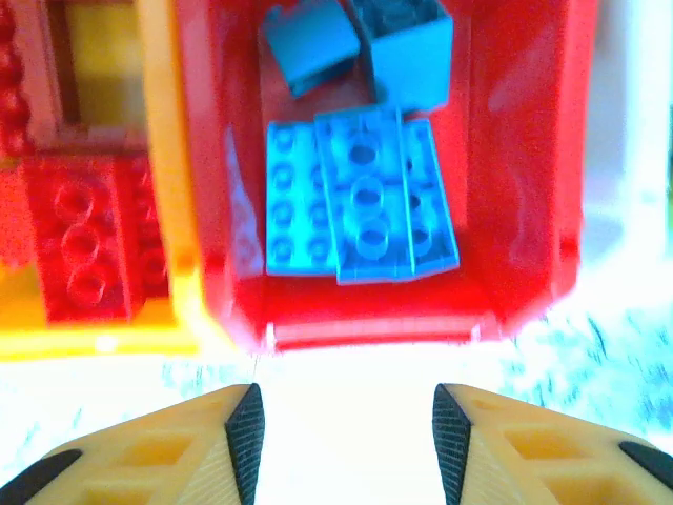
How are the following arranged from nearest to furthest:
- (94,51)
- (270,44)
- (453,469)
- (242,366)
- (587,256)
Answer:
(453,469)
(587,256)
(270,44)
(94,51)
(242,366)

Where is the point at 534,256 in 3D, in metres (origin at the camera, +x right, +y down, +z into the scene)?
(0.068, 0.001, 0.142)

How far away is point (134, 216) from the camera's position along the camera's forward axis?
165mm

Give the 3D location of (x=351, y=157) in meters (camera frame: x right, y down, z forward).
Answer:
(0.005, -0.038, 0.162)

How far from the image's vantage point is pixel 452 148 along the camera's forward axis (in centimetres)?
19.4

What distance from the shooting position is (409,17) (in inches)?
6.15

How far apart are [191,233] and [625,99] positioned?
0.14 m

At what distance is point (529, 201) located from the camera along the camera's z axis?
0.14m

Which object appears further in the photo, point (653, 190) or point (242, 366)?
point (242, 366)

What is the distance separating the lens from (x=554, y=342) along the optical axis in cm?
22.2

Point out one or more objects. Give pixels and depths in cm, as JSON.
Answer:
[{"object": "red plastic bin", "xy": [368, 327], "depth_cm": 17.1}]

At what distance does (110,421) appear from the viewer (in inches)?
8.80

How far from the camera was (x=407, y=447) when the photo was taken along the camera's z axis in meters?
0.23

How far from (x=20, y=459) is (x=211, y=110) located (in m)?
0.24

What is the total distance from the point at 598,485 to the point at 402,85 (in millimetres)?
150

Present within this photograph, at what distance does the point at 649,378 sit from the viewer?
22.8cm

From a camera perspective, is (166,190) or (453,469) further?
(166,190)

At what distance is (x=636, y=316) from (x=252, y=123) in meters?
0.22
